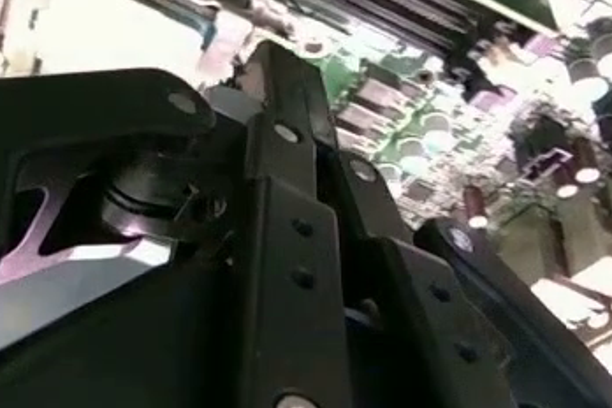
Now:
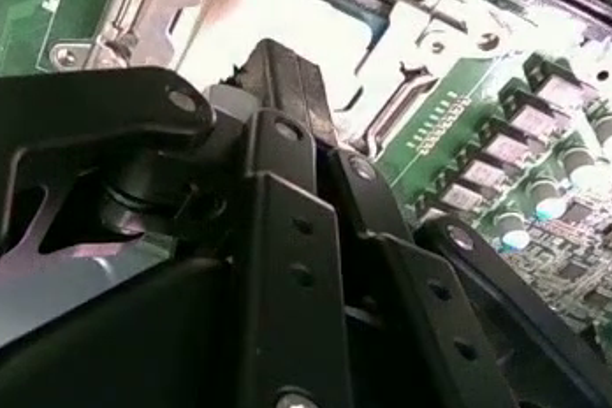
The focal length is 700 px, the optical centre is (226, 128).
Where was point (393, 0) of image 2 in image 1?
[217, 9]
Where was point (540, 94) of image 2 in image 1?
[361, 94]
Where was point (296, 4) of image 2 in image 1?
[134, 9]
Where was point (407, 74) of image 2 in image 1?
hidden
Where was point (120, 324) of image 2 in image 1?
on the gripper
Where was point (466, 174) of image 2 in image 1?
hidden
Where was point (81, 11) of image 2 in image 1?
out of view
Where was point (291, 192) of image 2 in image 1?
on the gripper
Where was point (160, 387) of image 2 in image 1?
on the gripper
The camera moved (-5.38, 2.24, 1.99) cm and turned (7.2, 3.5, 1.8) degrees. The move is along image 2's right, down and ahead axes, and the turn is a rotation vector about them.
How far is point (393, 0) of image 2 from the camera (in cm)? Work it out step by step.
Match in image 1: (217, 9)
Lens distortion: small
Corrected for the turn = (217, 9) rotated by (-7.2, -3.5, -1.8) degrees = (172, 99)
Disparity in x = 172 - 393 = -221 px
Pixels from centre = 172 - 226 = -54 px
Depth = (focal length * move right - pixels from centre * move ahead) / disparity = (700 * (-5.38) - (-54) * 1.99) / (-221) = (-3766 - (-107.46)) / (-221) = -3658.54 / (-221) = 16.6 cm
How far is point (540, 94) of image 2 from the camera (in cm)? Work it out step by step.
Match in image 1: (361, 94)
Lens distortion: small
Corrected for the turn = (361, 94) rotated by (-7.2, -3.5, -1.8) degrees = (317, 178)
Disparity in x = 317 - 540 = -223 px
Pixels from centre = 317 - 226 = 91 px
Depth = (focal length * move right - pixels from centre * move ahead) / disparity = (700 * (-5.38) - 91 * 1.99) / (-223) = (-3766 - 181.09) / (-223) = -3947.09 / (-223) = 17.7 cm
